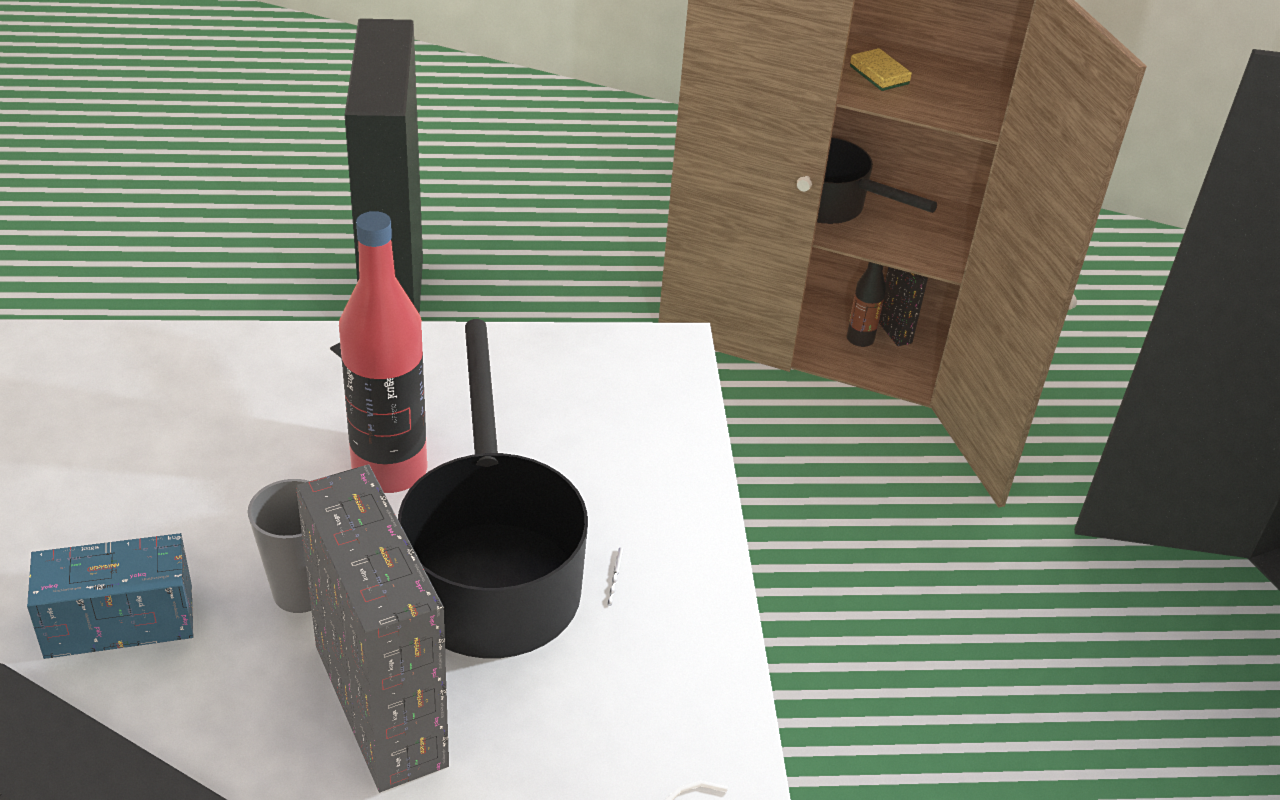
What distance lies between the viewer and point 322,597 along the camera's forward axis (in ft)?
4.031

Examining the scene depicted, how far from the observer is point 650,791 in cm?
124.8

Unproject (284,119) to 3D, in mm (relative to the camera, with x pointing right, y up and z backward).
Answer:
(-874, 689, -3675)

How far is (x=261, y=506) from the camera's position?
1328 mm

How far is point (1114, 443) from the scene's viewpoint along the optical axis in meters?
2.620

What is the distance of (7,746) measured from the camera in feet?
4.023

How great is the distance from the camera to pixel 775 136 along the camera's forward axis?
2.742 m

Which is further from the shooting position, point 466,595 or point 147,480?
point 147,480

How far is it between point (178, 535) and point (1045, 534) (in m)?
1.858

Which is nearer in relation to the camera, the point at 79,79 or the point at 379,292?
the point at 379,292

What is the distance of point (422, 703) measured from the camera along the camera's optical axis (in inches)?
46.45

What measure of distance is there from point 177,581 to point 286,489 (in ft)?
0.402

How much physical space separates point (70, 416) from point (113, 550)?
282mm

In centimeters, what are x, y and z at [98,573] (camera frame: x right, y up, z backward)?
(-46.8, -15.0, -129.2)

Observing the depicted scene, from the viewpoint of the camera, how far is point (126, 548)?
51.80 inches

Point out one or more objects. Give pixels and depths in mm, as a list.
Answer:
- pot [497,535]: 1448 mm
- bottle [383,365]: 1376 mm

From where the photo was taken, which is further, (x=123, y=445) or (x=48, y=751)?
(x=123, y=445)

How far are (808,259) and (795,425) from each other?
1.082ft
